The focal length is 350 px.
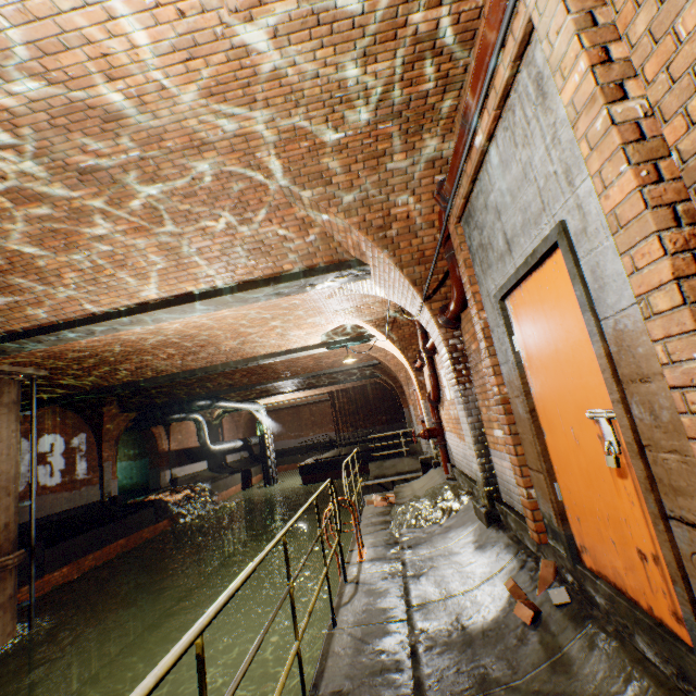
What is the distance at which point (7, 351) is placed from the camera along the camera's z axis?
20.1 feet

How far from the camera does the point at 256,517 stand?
2547 cm

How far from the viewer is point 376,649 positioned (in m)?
3.15

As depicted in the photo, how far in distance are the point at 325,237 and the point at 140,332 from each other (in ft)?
16.7

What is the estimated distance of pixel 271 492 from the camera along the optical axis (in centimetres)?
2403

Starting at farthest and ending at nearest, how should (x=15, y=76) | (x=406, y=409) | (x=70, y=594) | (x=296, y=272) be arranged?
(x=406, y=409), (x=70, y=594), (x=296, y=272), (x=15, y=76)

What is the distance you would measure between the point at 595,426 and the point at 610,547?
0.80 meters

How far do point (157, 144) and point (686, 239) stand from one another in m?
3.81

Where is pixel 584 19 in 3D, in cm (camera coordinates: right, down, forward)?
(102, -142, 150)

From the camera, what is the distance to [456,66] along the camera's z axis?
295 cm

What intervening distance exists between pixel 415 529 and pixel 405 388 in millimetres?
9143

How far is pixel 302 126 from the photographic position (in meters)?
3.26

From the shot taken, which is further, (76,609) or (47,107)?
(76,609)

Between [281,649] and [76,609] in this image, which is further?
[281,649]

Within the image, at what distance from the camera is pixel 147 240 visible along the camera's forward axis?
442cm

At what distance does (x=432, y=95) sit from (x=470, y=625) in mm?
4714

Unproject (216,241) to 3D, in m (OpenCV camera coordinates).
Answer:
(-1.74, -1.41, 4.62)

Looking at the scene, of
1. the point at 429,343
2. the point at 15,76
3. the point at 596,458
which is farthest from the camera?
the point at 429,343

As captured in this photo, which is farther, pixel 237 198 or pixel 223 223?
pixel 223 223

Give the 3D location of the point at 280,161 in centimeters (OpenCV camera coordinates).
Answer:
(-71, -194, 362)

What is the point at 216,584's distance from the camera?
17.6m

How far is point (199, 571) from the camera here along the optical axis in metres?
17.8

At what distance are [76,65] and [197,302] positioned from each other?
344 centimetres
